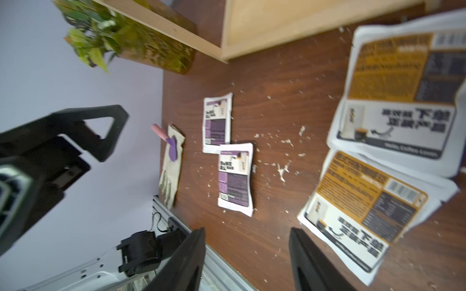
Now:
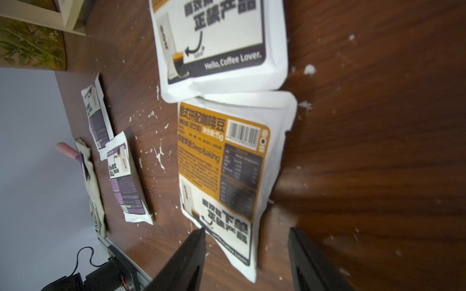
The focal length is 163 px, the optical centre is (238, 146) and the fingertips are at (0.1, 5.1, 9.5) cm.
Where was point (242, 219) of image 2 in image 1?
[380, 240]
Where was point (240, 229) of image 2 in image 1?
[375, 247]
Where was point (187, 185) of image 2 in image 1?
[323, 203]
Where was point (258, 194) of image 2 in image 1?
[403, 229]
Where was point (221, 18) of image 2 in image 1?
[414, 127]
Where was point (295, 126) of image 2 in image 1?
[448, 200]
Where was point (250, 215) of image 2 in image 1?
[390, 240]
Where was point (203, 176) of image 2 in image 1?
[349, 203]
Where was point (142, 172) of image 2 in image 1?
[253, 176]
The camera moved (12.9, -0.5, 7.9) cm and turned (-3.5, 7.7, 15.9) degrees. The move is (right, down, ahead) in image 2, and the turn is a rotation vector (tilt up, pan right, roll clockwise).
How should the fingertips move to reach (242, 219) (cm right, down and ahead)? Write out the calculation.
In image 1: (380, 240)
Lens distortion: small
With the camera's turn undone = (380, 240) rotated by (3.5, -7.7, -15.9) degrees = (359, 185)
Disparity in x = 359 − 242 = 117 px
Pixels from centre = 359 − 238 = 121 px
Depth = (focal length × move right − pixels from centre × move ahead) / disparity = (163 × 12.9 − 121 × 7.9) / 117 = (2102.7 − 955.9) / 117 = 1146.8 / 117 = 9.8 cm
Right of the camera ≈ 0.2 cm
Down from the camera ≈ 4.0 cm
Offset = (right, down, depth) − fingertips = (0.2, 4.0, 9.8) − (0.1, 5.1, 9.5) = (0.1, -1.1, 0.3) cm
Would the fingertips close on that exact spot? maybe
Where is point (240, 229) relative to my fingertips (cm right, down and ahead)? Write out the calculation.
In image 1: (375, 247)
Lens distortion: small
With the camera's turn undone = (375, 247) rotated by (3.5, -7.7, -15.9) degrees = (356, 192)
Disparity in x = 356 − 240 = 116 px
Pixels from centre = 356 − 238 = 118 px
Depth = (focal length × move right − pixels from centre × move ahead) / disparity = (163 × 12.9 − 118 × 7.9) / 116 = (2102.7 − 932.2) / 116 = 1170.5 / 116 = 10.1 cm
Right of the camera ≈ 0.1 cm
Down from the camera ≈ 4.8 cm
Offset = (right, down, depth) − fingertips = (0.1, 4.8, 10.1) − (0.1, 5.1, 9.5) = (0.0, -0.3, 0.6) cm
Would the fingertips close on that exact spot? maybe
